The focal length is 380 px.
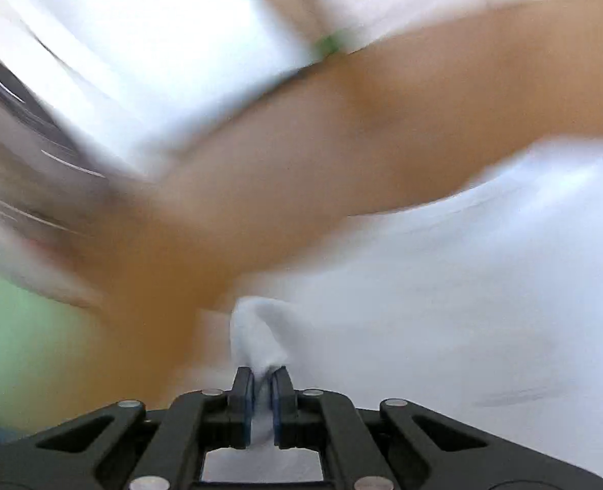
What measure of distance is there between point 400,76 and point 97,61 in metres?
1.031

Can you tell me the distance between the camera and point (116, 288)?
0.695 metres

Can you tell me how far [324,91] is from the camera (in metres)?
0.774

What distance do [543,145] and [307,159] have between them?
14.02 inches

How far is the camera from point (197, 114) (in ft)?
3.929

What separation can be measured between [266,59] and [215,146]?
0.322 m

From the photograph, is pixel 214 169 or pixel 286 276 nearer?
pixel 286 276

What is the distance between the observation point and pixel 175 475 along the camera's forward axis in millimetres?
54

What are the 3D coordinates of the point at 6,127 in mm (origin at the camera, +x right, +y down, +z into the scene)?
(-1536, -700, 1538)

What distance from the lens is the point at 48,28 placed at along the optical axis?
3.193ft

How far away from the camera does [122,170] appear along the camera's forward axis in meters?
1.445

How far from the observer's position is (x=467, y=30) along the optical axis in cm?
63.9

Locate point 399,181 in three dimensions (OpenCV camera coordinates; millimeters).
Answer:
(115, -76, 437)

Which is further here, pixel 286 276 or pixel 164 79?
pixel 164 79

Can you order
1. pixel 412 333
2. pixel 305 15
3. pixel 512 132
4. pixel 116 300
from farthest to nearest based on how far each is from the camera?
pixel 305 15
pixel 116 300
pixel 512 132
pixel 412 333

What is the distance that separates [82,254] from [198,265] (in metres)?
0.697

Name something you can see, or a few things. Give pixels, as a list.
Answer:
- pinched white garment (260, 339)

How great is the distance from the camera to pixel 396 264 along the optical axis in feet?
1.035
